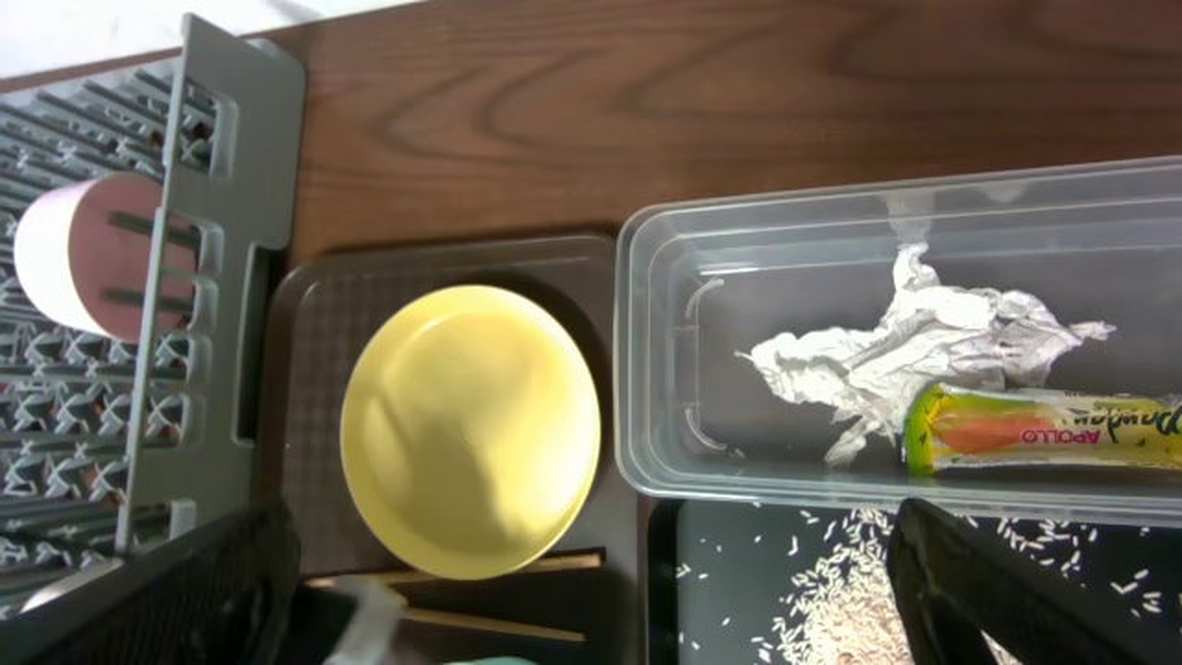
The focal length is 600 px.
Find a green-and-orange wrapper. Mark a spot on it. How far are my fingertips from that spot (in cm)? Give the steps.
Where the fingertips would meet: at (584, 550), depth: about 9.5 cm
Green-and-orange wrapper: at (974, 427), depth: about 28.7 cm
Forward = object depth - fingertip depth = 28.7 - 9.5 = 19.2 cm
Right of the fingertips: about 18.7 cm
Down from the fingertips: about 1.2 cm
Straight-line distance = sqrt(forward^2 + right^2 + down^2) = sqrt(19.2^2 + 18.7^2 + 1.2^2) = 26.8 cm
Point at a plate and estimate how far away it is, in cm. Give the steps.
Location: (470, 414)
Opposite edges: (470, 287), (470, 579)
Size in pixels = 579 - 287 = 292 px
True size: about 18.7 cm
Distance from the camera = focal length * true size / size in pixels = 600 * 18.7 / 292 = 38.4 cm
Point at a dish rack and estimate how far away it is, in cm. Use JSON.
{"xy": [113, 403], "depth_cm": 48.0}
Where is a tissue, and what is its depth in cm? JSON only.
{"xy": [970, 338], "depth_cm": 29.5}
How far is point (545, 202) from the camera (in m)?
0.413
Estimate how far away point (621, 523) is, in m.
0.362
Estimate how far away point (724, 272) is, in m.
0.361
